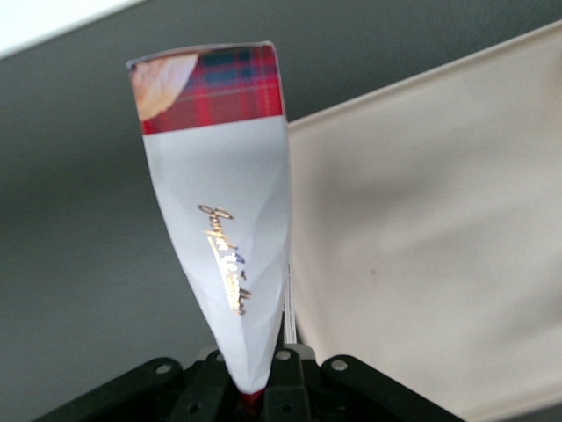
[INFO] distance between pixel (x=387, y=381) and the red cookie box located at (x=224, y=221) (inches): 2.6
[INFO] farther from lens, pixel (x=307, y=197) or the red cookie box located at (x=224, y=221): pixel (x=307, y=197)
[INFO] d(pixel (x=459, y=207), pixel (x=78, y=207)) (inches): 11.9
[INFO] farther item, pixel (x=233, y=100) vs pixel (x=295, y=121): pixel (x=295, y=121)
